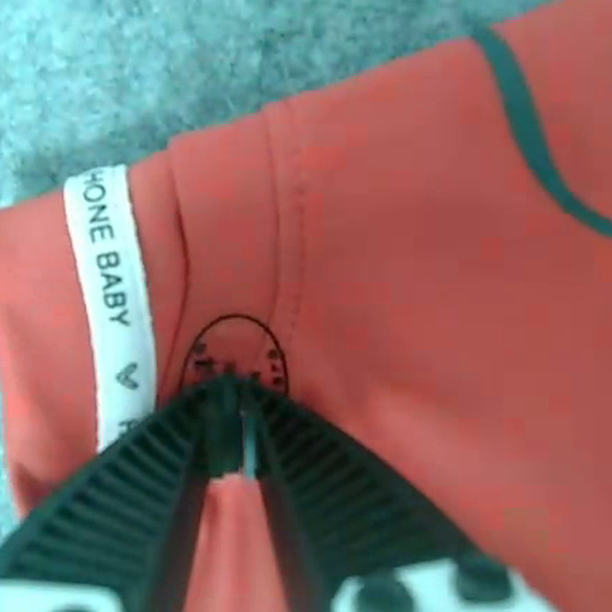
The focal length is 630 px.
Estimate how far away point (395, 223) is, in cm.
11.1
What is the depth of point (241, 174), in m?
0.109
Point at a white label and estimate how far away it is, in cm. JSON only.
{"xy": [98, 196], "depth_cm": 11.0}
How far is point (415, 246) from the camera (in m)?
0.112
